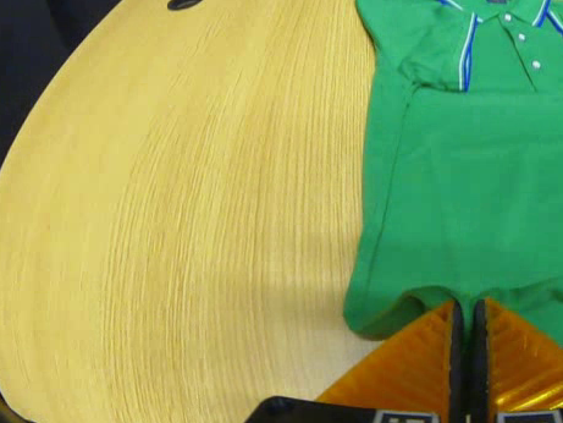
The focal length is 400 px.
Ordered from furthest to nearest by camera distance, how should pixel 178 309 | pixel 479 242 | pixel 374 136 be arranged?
pixel 374 136 > pixel 178 309 > pixel 479 242

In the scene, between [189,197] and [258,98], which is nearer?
[189,197]

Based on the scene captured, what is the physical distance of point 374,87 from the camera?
0.29m

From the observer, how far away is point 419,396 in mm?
89

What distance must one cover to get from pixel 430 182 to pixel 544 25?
287 mm

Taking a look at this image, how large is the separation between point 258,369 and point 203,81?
0.27 m

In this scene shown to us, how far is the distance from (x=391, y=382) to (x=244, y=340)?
13.0cm

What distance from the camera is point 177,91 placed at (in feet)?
1.11

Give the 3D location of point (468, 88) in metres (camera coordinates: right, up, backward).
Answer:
(0.145, 0.113, -0.272)

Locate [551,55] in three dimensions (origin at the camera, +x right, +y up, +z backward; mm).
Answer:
(244, 170, -275)

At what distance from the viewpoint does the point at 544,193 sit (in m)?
0.21

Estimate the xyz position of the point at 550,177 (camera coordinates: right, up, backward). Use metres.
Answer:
(0.176, 0.022, -0.213)

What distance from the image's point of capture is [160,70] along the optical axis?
36.5 centimetres

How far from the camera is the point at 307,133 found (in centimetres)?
28.2

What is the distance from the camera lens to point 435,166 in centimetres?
24.0

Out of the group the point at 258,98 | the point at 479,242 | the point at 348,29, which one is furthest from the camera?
the point at 348,29

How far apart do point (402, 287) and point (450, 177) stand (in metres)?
0.09

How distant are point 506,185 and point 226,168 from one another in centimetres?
19.3

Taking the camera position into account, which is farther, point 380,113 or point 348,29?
point 348,29

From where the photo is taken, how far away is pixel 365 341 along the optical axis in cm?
19.9

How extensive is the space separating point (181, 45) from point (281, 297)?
31.4 centimetres

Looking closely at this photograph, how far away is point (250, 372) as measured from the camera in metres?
0.20

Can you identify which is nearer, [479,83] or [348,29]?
[479,83]
